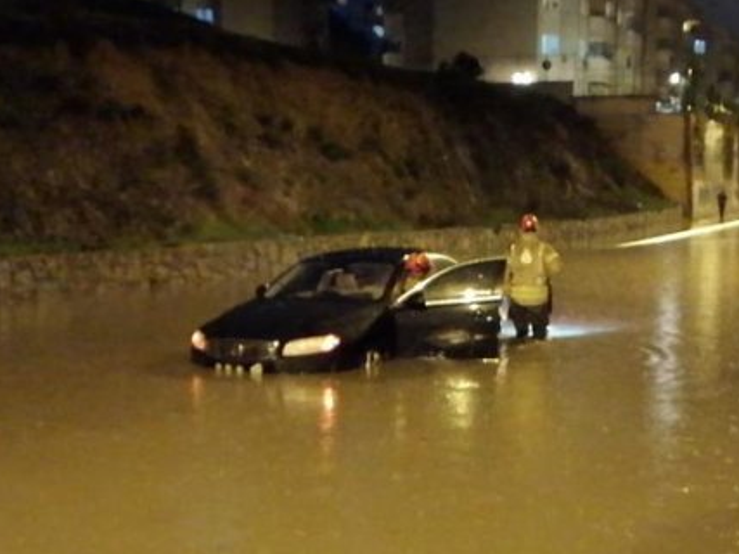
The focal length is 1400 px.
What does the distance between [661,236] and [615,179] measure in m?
9.28

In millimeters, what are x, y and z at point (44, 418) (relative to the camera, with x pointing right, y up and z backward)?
(-2583, -1125, -11313)

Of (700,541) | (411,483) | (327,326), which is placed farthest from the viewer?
(327,326)

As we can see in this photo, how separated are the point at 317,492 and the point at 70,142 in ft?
63.6

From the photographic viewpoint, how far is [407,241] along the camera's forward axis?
31.5 m

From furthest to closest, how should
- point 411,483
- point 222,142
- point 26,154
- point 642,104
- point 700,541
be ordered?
point 642,104 > point 222,142 > point 26,154 > point 411,483 > point 700,541

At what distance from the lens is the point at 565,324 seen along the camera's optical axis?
717 inches

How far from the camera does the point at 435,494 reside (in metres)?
8.52

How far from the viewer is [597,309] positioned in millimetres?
20385

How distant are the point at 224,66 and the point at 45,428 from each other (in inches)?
961

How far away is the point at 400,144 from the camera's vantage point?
39266mm

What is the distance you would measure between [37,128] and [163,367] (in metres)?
13.5

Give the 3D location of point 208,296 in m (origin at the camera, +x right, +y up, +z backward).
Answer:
(-2.51, -0.31, -22.09)

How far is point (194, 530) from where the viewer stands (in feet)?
25.1

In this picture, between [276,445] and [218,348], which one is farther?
[218,348]

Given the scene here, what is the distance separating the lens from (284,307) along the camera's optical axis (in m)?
14.3

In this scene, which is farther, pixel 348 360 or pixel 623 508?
pixel 348 360

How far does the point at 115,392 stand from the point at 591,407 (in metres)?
4.23

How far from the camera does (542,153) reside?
48565mm

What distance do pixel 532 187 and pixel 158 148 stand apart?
18.8 meters

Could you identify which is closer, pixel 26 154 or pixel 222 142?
pixel 26 154

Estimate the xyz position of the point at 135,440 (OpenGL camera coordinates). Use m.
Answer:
(-1.70, -1.19, -10.29)

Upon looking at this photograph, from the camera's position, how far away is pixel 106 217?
83.8 feet
